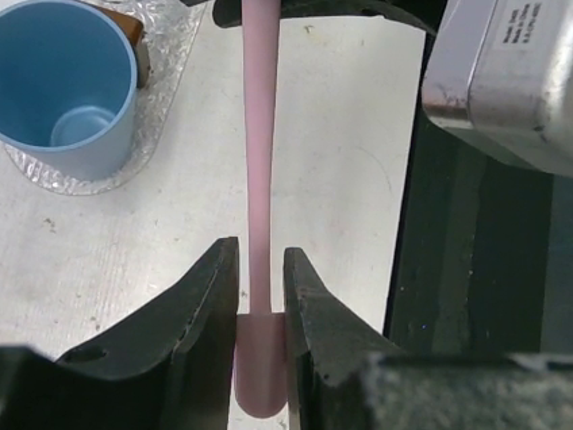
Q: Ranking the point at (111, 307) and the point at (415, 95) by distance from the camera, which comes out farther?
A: point at (415, 95)
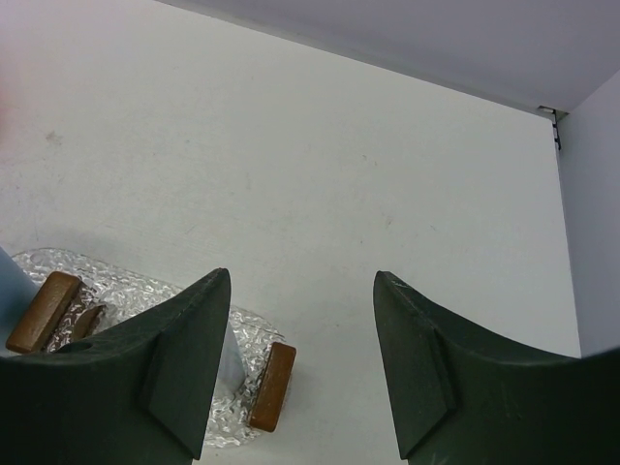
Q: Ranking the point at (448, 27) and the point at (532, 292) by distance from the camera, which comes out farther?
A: point at (448, 27)
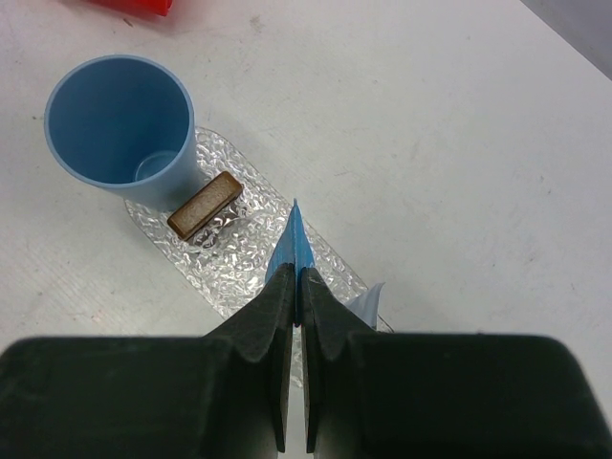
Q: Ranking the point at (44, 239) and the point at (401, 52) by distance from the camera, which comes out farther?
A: point at (401, 52)
